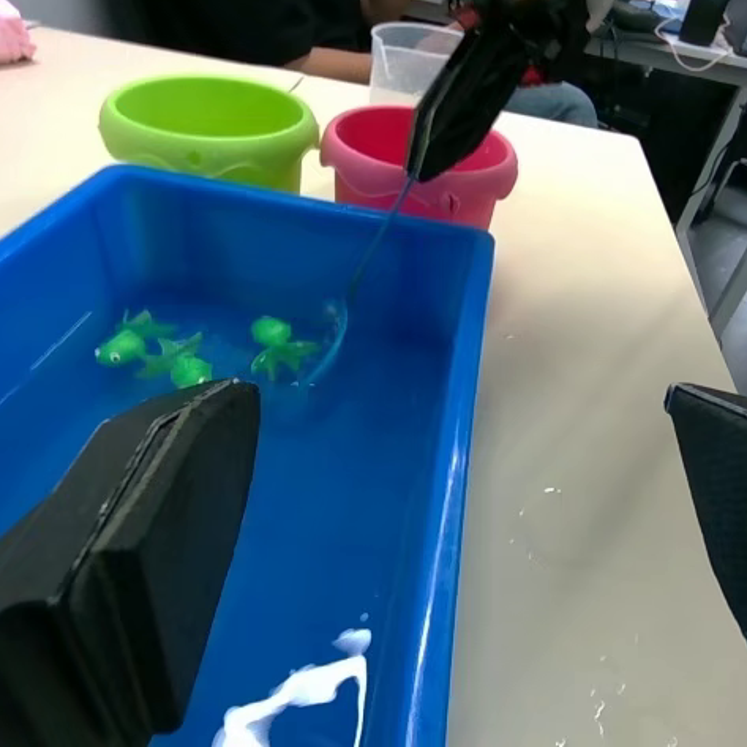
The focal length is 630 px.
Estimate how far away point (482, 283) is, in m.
0.286
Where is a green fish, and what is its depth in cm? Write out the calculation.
Position in the image: (190, 368)
Edges: (171, 371), (210, 371)
Size in pixels = 210 - 171 = 39 px
Physical size ~ 1.8 cm
Depth = focal length * physical size / size in pixels = 630 * 1.8 / 39 = 29.1 cm
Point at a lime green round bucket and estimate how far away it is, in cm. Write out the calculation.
Position in the image: (256, 139)
Edges: (103, 105), (316, 145)
Size in pixels = sqrt((316 - 103)**2 + (145 - 105)**2) = 217 px
Physical size ~ 11.9 cm
Depth = focal length * physical size / size in pixels = 630 * 11.9 / 217 = 34.5 cm
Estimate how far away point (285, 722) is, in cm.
18.5
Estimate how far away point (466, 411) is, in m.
0.221
